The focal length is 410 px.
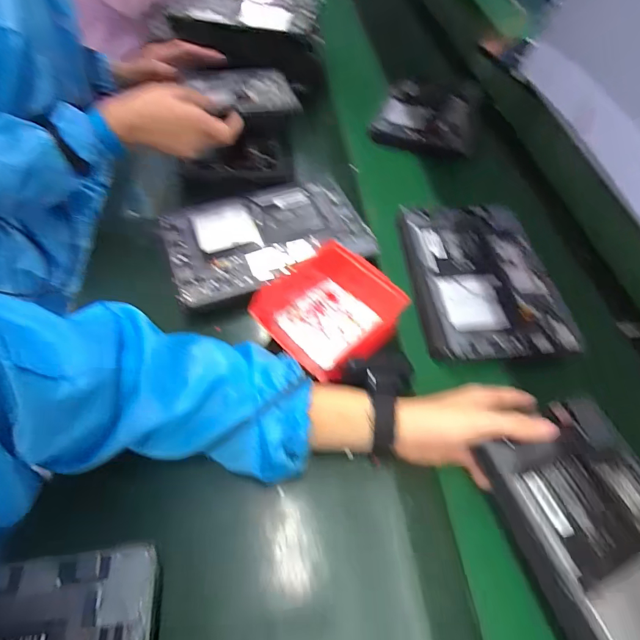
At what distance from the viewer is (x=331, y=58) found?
0.868m

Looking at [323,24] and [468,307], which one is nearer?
[468,307]

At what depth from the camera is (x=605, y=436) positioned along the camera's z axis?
0.410 meters

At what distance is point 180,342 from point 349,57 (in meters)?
0.762

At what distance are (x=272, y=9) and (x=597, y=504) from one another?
0.908 meters

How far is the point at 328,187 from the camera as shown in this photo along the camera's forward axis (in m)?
0.608

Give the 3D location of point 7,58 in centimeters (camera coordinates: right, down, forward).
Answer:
(-37.8, -31.6, 49.8)

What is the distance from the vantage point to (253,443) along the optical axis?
36.9 centimetres

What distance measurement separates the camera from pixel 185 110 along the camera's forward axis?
50.7cm

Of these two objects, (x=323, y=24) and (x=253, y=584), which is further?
(x=323, y=24)

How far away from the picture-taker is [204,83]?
0.720 m

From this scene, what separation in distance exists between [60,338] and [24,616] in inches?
8.43

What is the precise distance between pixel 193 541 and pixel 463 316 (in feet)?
1.451

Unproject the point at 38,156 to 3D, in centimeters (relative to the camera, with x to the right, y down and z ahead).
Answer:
(-33.7, -19.6, 49.4)

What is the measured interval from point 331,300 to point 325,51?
614 mm

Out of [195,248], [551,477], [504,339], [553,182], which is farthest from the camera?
[553,182]

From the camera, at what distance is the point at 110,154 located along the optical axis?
1.716 feet

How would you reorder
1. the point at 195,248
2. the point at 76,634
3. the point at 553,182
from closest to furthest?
the point at 76,634, the point at 195,248, the point at 553,182

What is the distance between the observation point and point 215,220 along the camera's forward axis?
0.565m

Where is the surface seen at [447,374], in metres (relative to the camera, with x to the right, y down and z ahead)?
(0.157, 0.066, 0.505)

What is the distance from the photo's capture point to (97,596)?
32.0 cm

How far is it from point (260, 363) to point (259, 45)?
0.651 metres

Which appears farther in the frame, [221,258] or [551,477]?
[221,258]
